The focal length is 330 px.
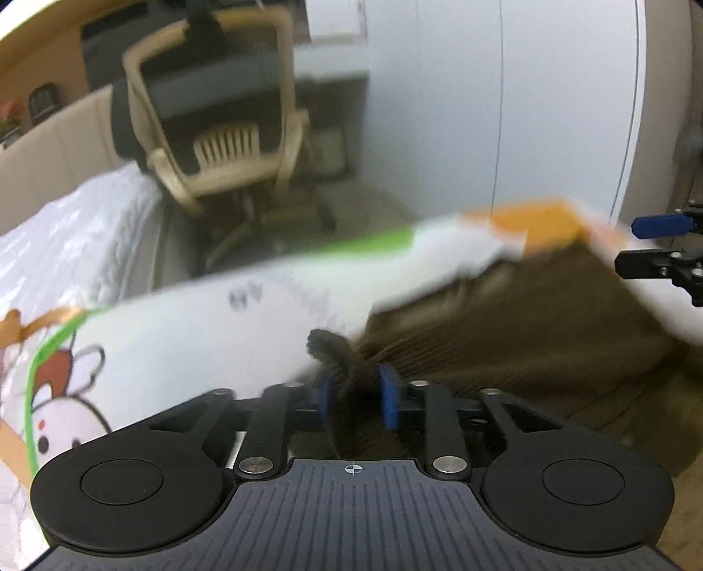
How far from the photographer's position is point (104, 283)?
1.266 feet

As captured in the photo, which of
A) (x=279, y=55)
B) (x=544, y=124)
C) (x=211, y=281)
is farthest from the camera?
(x=279, y=55)

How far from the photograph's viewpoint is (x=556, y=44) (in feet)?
1.450

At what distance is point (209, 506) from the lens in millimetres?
46

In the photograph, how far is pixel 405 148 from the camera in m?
1.194

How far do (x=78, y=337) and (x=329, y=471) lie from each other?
0.307 m

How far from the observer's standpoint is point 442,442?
68 mm

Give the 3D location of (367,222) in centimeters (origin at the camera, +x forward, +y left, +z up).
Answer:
(138.1, -5.8, 29.5)

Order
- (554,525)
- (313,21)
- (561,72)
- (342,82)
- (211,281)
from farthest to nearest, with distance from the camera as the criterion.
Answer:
(342,82) > (313,21) > (561,72) > (211,281) > (554,525)

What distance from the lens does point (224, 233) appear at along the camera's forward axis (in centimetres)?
119.5

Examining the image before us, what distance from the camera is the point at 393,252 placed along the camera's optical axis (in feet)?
0.929

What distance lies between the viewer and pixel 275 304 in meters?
0.250

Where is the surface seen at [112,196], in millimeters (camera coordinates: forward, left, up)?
(647, 620, 243)

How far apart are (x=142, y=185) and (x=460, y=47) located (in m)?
0.949

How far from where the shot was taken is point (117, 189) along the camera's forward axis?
2.229 ft

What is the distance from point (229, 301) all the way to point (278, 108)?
794 mm

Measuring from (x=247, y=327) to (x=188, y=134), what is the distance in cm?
82.7

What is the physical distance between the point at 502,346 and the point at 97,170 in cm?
132.9

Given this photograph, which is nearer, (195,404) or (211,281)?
(195,404)

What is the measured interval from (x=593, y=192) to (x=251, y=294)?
704 mm

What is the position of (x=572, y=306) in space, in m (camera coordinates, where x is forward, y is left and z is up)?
(0.180, -0.143, -0.010)

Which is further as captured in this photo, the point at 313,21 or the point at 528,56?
the point at 313,21

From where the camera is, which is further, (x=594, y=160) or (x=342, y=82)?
(x=342, y=82)
